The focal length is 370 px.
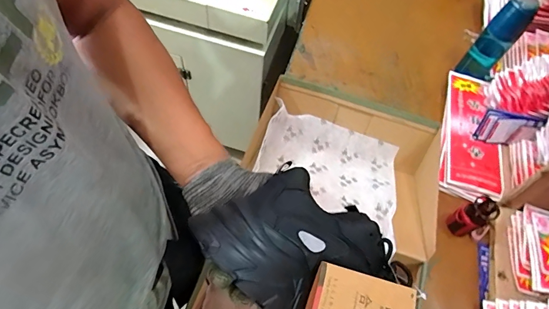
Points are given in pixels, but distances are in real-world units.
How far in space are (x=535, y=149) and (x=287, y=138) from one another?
51.6cm

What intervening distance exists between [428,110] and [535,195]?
28.8cm

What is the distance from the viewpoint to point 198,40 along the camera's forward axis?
1.060m

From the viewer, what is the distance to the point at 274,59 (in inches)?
47.72

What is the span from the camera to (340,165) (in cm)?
74.5

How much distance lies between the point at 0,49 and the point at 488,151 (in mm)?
849

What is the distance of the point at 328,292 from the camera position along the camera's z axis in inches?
12.45

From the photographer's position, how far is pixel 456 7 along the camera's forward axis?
112.0cm

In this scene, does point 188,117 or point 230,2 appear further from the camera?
point 230,2

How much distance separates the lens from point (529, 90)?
765 mm

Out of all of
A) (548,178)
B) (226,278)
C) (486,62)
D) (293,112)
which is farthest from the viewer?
(486,62)

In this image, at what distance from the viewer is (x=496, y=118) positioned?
764 mm

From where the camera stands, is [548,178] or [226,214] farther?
[548,178]

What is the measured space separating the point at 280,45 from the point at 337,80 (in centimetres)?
38.1

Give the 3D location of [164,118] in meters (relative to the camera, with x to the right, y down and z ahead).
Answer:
(-0.120, -0.039, 0.405)

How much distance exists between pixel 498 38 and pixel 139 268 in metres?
0.863

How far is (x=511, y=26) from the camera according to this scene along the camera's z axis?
0.786 metres

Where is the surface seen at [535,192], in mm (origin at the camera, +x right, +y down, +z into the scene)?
(481, 70, 686)

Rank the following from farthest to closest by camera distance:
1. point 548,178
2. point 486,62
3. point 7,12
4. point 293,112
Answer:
1. point 486,62
2. point 293,112
3. point 548,178
4. point 7,12

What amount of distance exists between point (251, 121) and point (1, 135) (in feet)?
3.103

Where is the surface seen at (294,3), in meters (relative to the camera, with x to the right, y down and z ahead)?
(0.061, -0.465, 1.150)

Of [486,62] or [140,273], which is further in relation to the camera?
[486,62]

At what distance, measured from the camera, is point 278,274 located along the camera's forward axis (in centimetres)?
31.9
